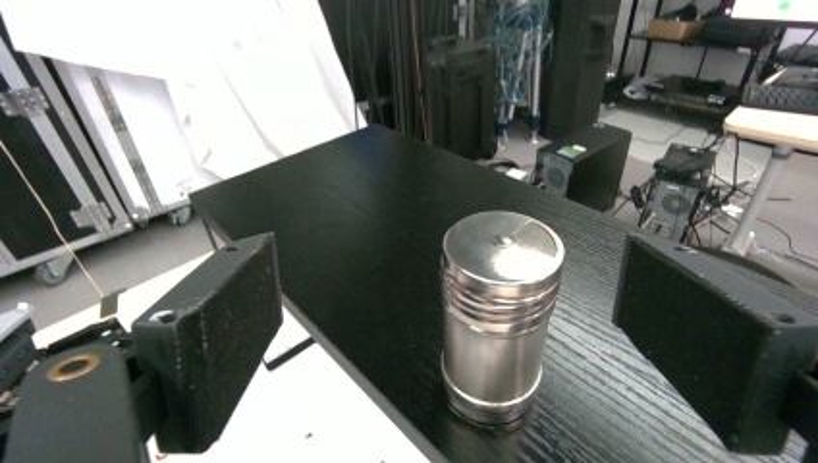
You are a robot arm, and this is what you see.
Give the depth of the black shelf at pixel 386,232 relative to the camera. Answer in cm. Close to 29 centimetres.
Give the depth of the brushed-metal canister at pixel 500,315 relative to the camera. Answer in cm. Close to 13 centimetres.
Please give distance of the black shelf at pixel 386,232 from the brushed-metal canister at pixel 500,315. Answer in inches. It's about 6 inches.
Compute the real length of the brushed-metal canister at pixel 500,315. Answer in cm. About 9 centimetres.
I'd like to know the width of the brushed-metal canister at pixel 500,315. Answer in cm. About 4 centimetres across.
